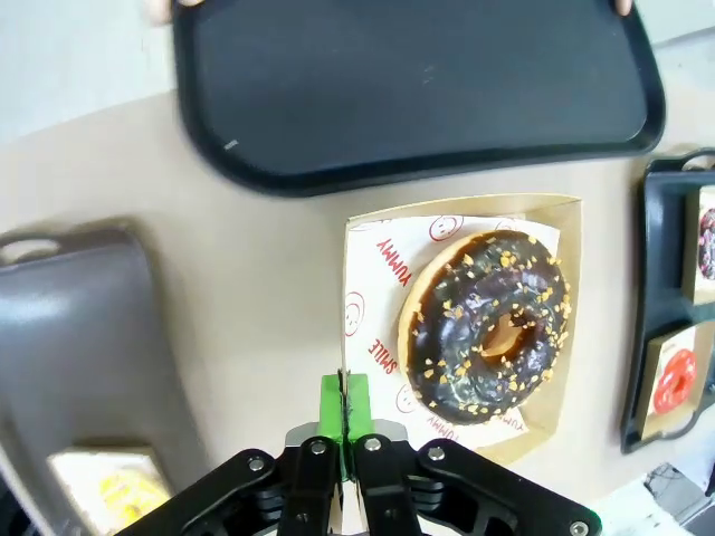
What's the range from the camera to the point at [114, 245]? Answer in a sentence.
Measured from the camera, the point at [114, 245] is 12.1 inches away.

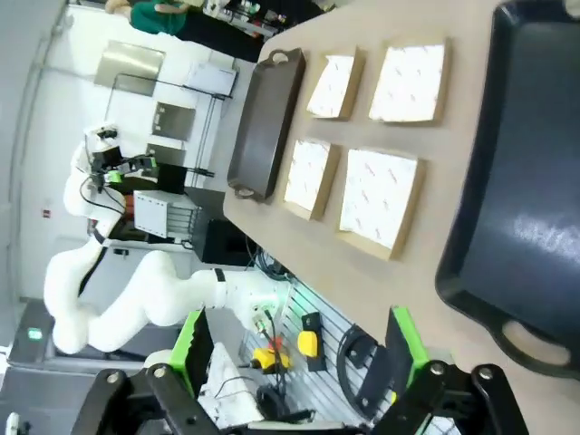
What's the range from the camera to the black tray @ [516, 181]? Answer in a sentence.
Measured from the camera, the black tray @ [516, 181] is 11.7 inches away.

